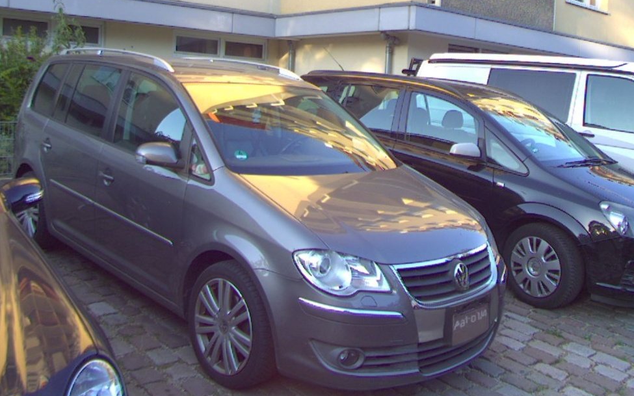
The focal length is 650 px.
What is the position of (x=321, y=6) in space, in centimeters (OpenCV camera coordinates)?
(10, -401, 1379)

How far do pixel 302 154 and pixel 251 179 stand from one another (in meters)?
0.64

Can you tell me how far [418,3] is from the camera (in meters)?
11.1

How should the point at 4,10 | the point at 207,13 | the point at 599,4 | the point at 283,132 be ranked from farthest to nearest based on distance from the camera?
the point at 599,4 > the point at 207,13 > the point at 4,10 > the point at 283,132

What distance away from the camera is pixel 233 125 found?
15.4 feet

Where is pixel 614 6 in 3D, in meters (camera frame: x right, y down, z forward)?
(8.24, -5.11, 17.61)

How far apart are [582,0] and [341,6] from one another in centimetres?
768

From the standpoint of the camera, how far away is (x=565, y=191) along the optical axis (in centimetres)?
491

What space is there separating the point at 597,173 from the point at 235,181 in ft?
9.64

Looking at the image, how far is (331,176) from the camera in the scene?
3.59 m

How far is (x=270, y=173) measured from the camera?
11.5 ft

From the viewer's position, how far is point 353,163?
13.0 feet

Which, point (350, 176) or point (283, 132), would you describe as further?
point (283, 132)

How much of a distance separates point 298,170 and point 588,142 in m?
3.65

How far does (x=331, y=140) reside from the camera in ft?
14.1

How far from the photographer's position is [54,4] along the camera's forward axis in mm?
10980

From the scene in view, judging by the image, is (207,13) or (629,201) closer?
(629,201)

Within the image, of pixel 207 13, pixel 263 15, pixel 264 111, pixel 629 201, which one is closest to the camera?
pixel 264 111

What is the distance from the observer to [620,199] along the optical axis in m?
4.75

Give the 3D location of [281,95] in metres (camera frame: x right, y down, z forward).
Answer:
(-0.25, -0.69, 4.45)

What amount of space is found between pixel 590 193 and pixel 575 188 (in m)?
0.12

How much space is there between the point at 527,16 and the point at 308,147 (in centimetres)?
1161
